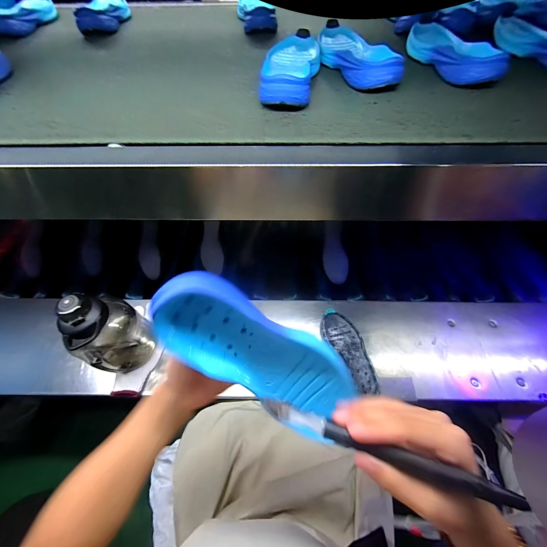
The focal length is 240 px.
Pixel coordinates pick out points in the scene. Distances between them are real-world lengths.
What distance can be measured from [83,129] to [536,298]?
4.008ft

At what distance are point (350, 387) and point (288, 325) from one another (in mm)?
369

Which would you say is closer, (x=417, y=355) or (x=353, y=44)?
(x=353, y=44)

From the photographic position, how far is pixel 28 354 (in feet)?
2.265

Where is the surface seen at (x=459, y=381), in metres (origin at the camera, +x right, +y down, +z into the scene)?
(0.434, 0.252, 0.562)

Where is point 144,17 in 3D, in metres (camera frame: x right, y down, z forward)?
(-0.350, -0.695, 0.654)

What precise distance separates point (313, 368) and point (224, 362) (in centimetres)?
9.6

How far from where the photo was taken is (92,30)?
21.86 inches

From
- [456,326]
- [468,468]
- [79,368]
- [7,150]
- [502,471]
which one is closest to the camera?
[468,468]

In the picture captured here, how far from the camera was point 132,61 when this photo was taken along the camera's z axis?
0.493m

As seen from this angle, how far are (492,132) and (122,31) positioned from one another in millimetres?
836

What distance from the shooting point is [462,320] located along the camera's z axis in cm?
62.8

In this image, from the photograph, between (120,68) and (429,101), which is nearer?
(429,101)

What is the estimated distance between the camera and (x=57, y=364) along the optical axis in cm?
73.0

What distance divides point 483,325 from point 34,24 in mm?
1375

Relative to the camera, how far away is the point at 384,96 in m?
0.407

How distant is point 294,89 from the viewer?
35.8cm

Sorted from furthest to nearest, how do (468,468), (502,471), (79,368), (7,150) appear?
(502,471)
(79,368)
(7,150)
(468,468)

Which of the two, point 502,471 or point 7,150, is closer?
point 7,150

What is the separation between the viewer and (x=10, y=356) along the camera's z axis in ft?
2.174

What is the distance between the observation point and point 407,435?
0.560 feet

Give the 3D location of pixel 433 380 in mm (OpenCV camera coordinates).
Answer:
(370, 246, 555)

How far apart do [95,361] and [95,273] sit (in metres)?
0.426
